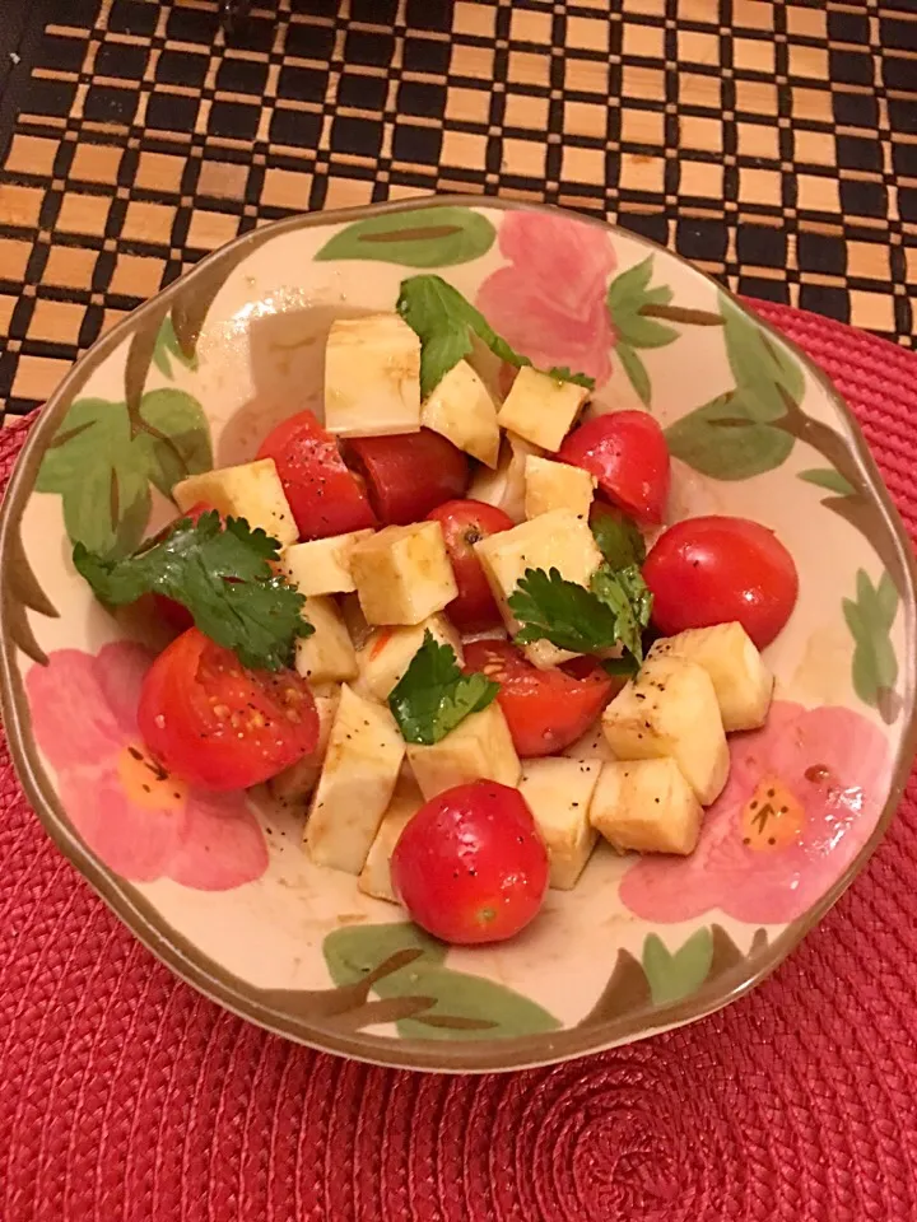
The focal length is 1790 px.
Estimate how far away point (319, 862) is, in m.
0.301
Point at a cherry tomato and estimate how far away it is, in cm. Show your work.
Location: (223, 716)
Endpoints: (142, 689), (315, 746)
Span in the image = sqrt((315 - 142)^2 + (746 - 689)^2) = 182 px
True span: about 3.0 cm
Distance = focal length * true span / span in the image = 1790 * 3.0 / 182 = 29.5 cm
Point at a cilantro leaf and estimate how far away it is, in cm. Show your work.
Location: (210, 584)
Endpoints: (78, 544), (312, 628)
Span in the image = sqrt((312 - 78)^2 + (628 - 544)^2) = 249 px
True span: about 4.1 cm
Distance = focal length * true span / span in the image = 1790 * 4.1 / 249 = 29.5 cm
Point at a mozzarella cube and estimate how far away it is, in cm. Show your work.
Location: (353, 783)
Endpoints: (334, 868), (372, 702)
Span in the image = sqrt((372 - 334)^2 + (868 - 702)^2) = 170 px
True span: about 2.8 cm
Distance = focal length * true span / span in the image = 1790 * 2.8 / 170 = 29.5 cm
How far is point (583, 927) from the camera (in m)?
0.293
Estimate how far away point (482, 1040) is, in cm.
27.3
